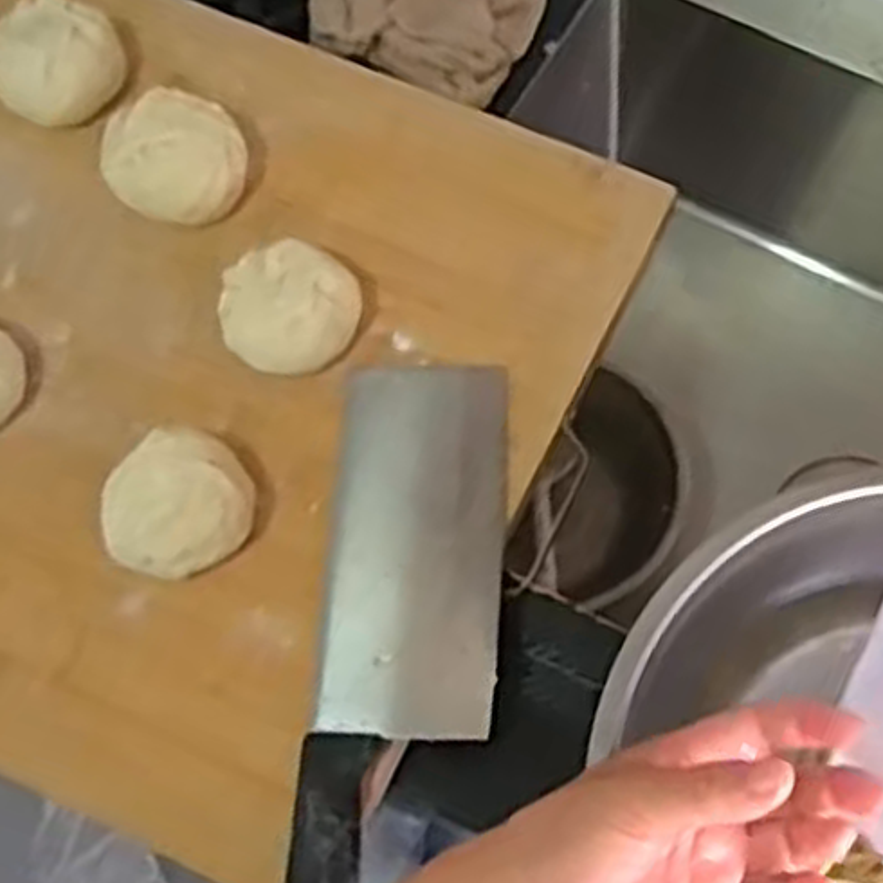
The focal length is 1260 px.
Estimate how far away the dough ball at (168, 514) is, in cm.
56.4
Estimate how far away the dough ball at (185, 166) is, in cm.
62.7
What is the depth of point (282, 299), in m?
0.583
